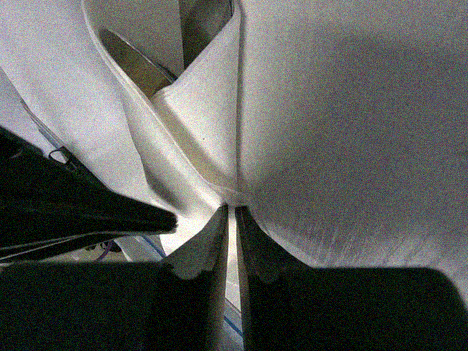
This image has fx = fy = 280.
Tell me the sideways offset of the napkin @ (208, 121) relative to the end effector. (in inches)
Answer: left 0.4
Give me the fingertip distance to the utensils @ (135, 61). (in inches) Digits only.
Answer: 3.3
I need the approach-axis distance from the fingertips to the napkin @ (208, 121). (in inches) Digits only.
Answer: 0.5
